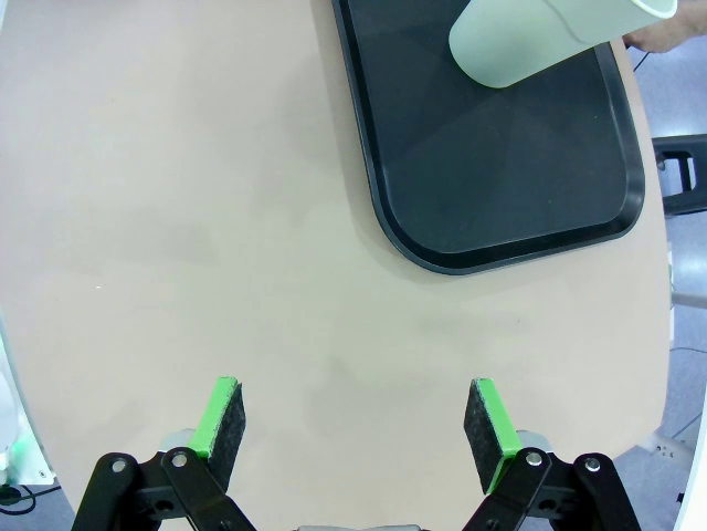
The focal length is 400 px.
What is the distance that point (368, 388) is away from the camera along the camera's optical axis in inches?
10.85

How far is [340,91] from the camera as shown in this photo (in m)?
0.257

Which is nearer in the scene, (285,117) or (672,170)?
(285,117)

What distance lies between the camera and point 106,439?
0.241 metres

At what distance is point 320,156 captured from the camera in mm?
259

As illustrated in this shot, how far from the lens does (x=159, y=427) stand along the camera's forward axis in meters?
0.249

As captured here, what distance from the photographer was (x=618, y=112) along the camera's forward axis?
297 mm

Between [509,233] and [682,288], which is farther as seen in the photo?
[682,288]

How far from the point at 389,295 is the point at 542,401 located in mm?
169

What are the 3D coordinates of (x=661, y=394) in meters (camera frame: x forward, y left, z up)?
(0.342, -0.346, -0.135)

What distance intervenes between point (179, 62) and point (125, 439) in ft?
0.903

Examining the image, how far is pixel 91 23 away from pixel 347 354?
0.325m

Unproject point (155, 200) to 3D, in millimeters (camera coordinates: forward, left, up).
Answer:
(240, 133, 49)

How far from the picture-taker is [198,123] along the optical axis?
241 mm

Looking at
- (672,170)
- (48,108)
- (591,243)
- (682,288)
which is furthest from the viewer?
(682,288)

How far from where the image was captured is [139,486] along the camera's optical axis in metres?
0.079

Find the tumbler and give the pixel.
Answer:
(552, 38)

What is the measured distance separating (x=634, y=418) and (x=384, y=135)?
38.2 cm
